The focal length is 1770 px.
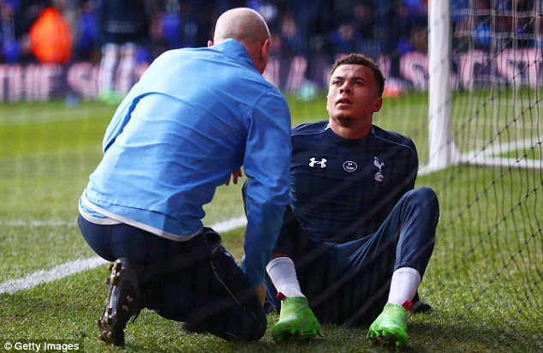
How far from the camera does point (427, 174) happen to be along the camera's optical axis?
50.1ft

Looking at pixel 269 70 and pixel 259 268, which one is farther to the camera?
pixel 269 70

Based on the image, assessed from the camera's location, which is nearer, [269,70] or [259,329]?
[259,329]

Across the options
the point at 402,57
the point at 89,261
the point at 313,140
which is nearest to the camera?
the point at 313,140

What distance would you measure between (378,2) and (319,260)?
73.5 feet

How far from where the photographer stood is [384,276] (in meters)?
7.27

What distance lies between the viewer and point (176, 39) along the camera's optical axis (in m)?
32.1

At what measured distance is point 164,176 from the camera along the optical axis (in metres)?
6.15

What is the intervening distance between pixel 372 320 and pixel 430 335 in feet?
1.17

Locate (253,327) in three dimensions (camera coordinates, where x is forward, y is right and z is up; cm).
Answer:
(673, -7, -58)

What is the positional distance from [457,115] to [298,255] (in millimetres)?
14005

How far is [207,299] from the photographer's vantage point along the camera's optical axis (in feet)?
21.9

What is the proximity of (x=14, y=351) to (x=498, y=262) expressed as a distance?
4274 millimetres

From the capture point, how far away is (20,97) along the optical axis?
3319 cm

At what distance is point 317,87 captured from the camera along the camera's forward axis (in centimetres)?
2873

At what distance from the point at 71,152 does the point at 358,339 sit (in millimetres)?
13936

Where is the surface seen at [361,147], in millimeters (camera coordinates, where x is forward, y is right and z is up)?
(7801, 395, 127)

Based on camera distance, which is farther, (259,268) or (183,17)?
(183,17)

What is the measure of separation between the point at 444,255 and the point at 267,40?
13.0 feet

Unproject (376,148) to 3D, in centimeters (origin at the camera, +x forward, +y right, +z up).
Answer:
(780, 46, 12)

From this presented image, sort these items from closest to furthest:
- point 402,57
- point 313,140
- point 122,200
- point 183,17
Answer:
point 122,200 → point 313,140 → point 402,57 → point 183,17

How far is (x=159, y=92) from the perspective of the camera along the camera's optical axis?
6.42m

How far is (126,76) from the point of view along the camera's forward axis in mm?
31203
